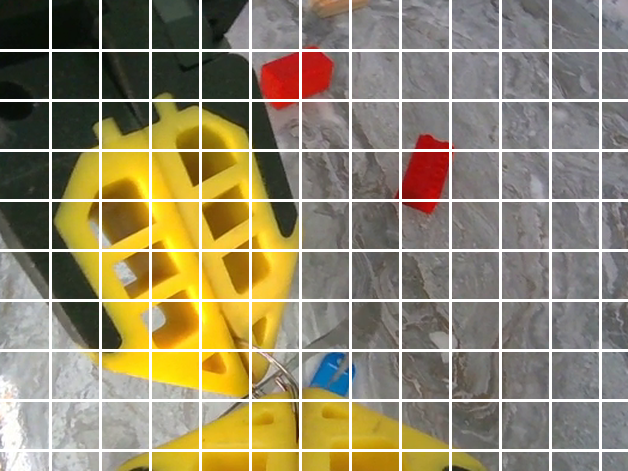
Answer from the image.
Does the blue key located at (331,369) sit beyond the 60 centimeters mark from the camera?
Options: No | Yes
No
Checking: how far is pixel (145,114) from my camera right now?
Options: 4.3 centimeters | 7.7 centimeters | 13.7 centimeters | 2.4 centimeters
7.7 centimeters
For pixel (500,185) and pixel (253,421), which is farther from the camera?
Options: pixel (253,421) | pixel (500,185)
pixel (500,185)
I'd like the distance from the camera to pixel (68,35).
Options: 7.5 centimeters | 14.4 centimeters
7.5 centimeters
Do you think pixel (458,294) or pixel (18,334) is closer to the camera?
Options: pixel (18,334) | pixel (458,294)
pixel (18,334)
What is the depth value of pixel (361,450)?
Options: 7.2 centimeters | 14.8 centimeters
7.2 centimeters
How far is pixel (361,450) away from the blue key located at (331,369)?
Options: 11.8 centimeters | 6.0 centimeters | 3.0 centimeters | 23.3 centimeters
23.3 centimeters
